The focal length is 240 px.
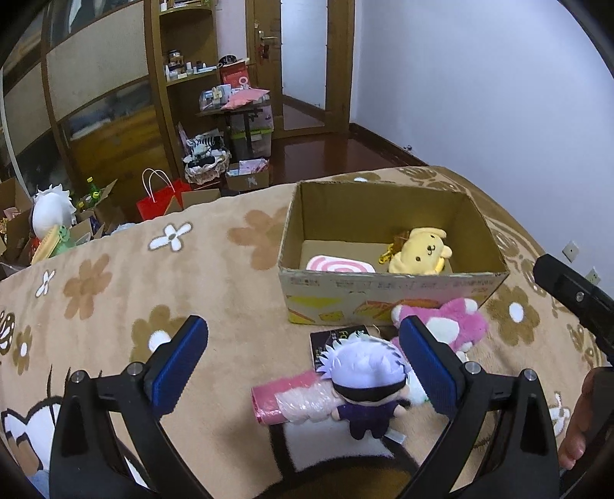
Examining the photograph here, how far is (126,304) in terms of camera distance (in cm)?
28.9

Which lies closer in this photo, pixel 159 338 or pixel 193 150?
pixel 159 338

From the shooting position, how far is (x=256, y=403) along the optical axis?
19.6 cm

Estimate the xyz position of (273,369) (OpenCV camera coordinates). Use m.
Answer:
(-0.035, 0.134, 0.241)

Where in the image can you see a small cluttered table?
(237, 111)

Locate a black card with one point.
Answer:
(338, 339)

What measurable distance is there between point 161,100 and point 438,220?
51.22 inches

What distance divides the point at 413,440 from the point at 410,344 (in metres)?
0.192

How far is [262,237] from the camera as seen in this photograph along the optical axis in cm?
38.4

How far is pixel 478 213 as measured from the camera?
0.246 m

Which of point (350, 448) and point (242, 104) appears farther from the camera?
point (242, 104)

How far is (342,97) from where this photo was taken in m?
1.828

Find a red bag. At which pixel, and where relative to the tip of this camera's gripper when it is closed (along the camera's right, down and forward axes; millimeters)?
(161, 199), offset (-548, -232, 651)

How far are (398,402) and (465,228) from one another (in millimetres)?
246

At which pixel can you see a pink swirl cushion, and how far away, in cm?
(339, 265), 26.8 cm

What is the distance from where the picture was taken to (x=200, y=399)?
210 millimetres

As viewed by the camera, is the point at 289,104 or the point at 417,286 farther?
the point at 289,104

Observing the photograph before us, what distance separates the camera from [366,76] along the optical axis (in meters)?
1.600

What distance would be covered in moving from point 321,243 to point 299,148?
1.670 metres

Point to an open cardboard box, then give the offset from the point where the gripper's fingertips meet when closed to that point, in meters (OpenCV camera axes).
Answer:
(392,293), offset (0.084, 0.006, 0.081)

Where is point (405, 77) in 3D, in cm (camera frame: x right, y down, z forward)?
(73.0, -124.6, 125.5)

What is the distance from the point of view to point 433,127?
49.14 inches

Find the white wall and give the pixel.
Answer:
(480, 95)
